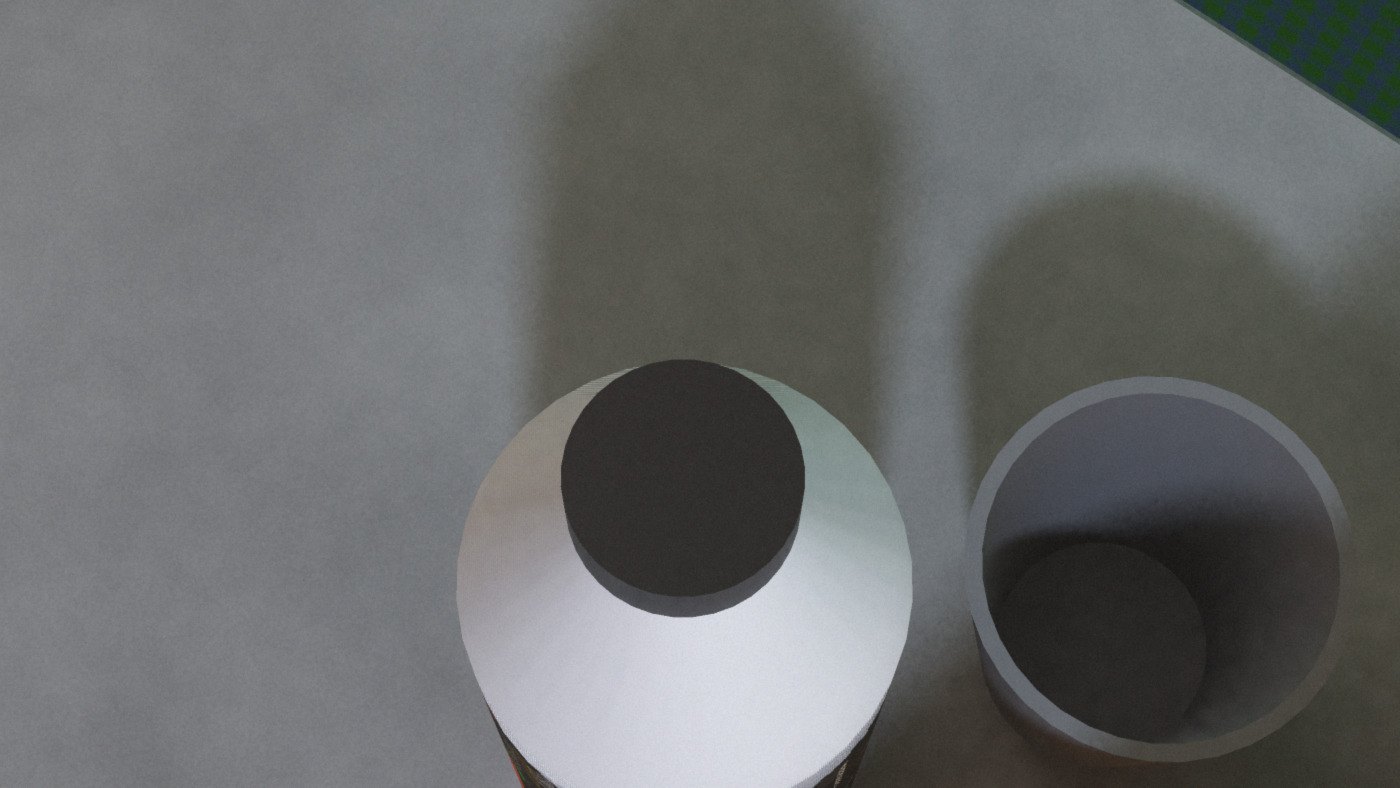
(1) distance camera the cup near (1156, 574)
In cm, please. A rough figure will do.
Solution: 56 centimeters
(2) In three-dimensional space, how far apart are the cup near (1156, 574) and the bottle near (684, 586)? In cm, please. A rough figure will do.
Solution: 23 centimeters
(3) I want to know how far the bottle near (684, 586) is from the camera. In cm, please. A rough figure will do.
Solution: 35 centimeters
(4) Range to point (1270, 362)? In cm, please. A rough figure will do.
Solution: 57 centimeters
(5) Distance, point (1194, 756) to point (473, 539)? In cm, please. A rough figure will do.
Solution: 14 centimeters
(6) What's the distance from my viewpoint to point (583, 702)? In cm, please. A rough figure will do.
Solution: 39 centimeters
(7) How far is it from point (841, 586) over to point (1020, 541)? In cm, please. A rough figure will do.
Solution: 15 centimeters
